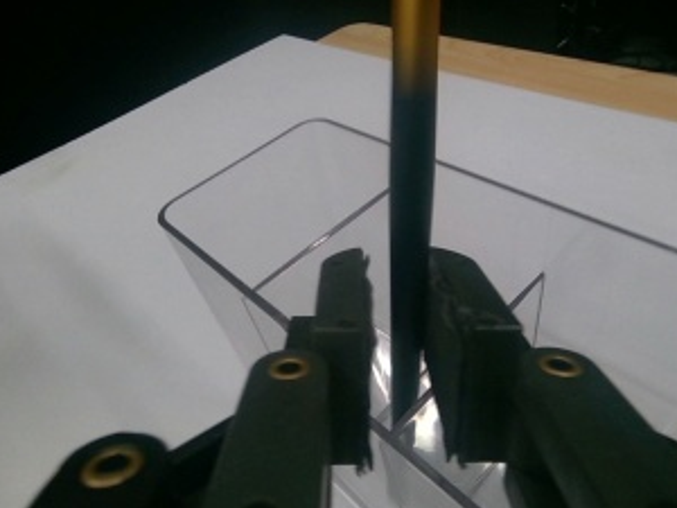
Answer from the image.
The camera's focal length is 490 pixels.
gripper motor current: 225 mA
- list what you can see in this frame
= I can see black gripper fingers, a thin dark stick with a yellowish upper part, a clear divided container, a white surface and a light wood edge behind it.
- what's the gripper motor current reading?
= The gripper motor current is 225 mA.
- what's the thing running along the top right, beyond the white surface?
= It's a light wood-coloured edge or board.
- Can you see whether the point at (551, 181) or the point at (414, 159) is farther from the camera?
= point at (551, 181)
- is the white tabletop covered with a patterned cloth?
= No, the white surface is plain.
